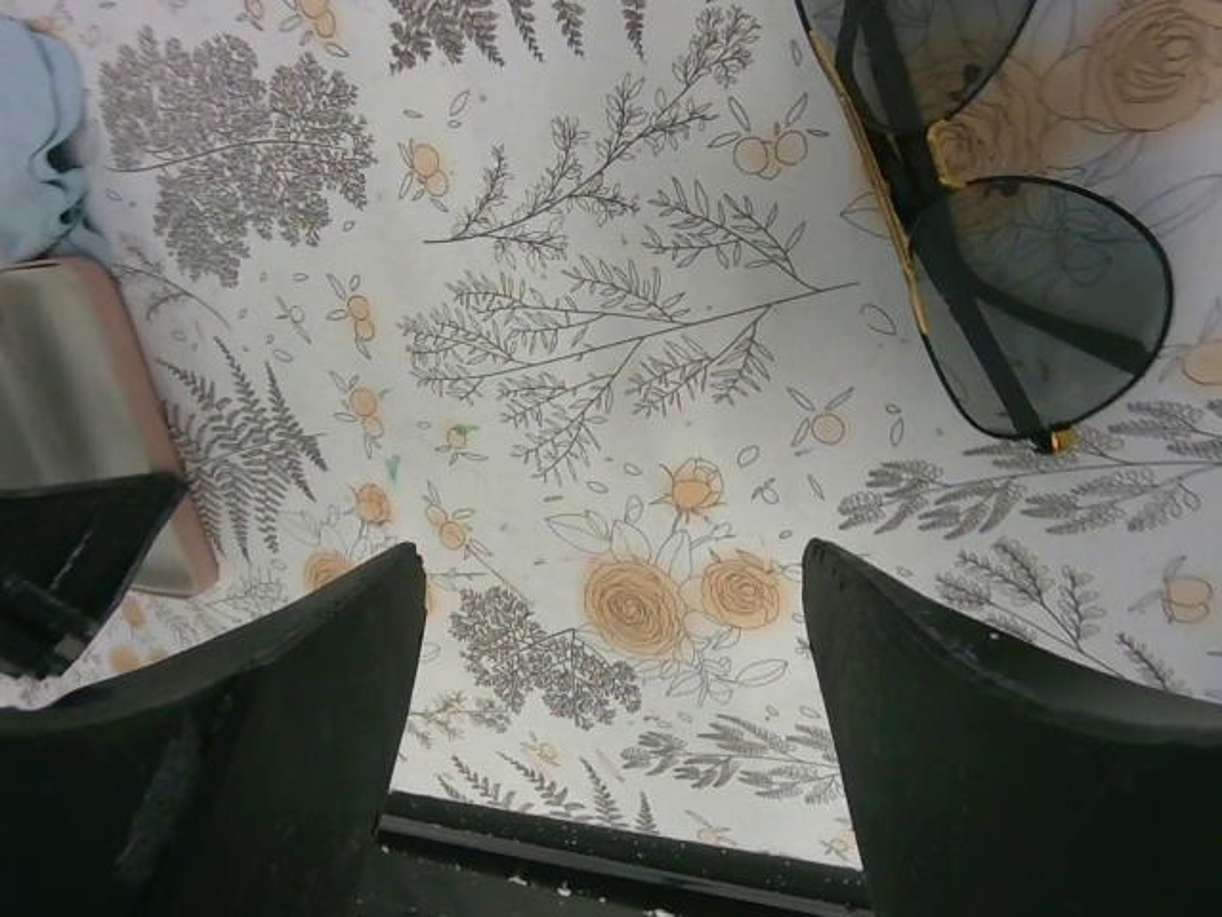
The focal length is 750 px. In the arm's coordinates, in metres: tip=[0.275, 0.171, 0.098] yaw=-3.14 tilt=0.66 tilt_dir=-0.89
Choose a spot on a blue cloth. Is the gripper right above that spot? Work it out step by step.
Blue cloth: at (44, 182)
Where the gripper would land: (745, 432)
Error right in the image ≈ -0.291 m
Error up in the image ≈ 0.071 m
Image right, in the arm's axes = (cos(yaw), sin(yaw)) = (cos(-3.14), sin(-3.14)) = (-1.000, -0.002)
Image up, in the arm's axes = (-sin(yaw), cos(yaw)) = (0.002, -1.000)
Move = error right × image right + error up × image up = -0.291 × (-1.000, -0.002) + 0.071 × (0.002, -1.000) = (0.291, -0.070) m
Goal = tip + move = (0.275, 0.171) + (0.291, -0.070) = (0.566, 0.101) m
Distance to move = √(0.291² + (-0.070)²) = 0.299 m
Lined up (within 0.02 m)? 0.299 ≥ 0.02, so no
